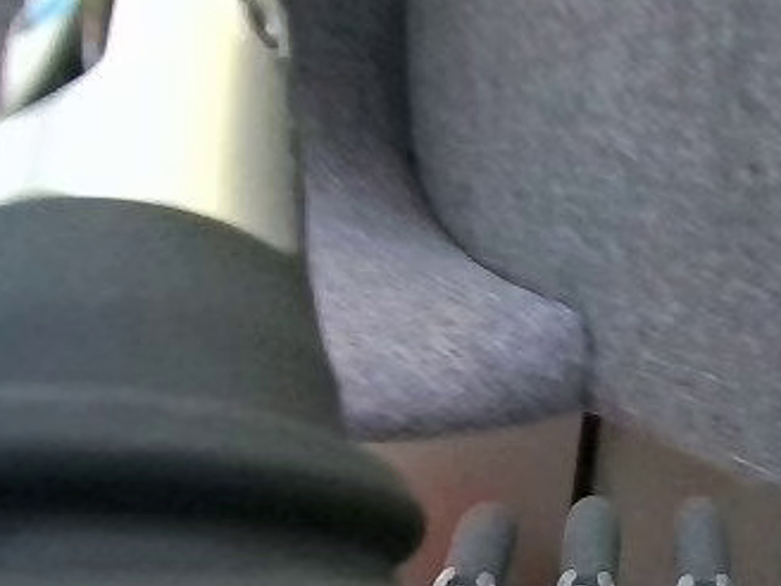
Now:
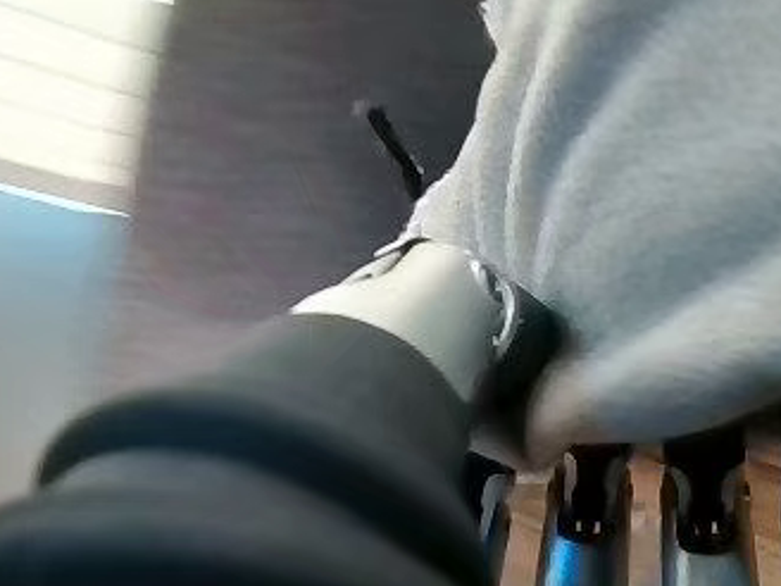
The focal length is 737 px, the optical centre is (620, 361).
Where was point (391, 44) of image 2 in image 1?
out of view
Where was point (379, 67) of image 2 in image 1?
out of view
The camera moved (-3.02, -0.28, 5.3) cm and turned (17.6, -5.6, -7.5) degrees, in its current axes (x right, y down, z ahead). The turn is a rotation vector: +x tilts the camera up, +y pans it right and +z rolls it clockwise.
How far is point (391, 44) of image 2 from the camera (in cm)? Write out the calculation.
Match in image 1: out of view, so can't triangulate
Depth ~ 70.9 cm
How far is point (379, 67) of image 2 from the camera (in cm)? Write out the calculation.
Match in image 1: out of view, so can't triangulate
Depth ~ 71.3 cm
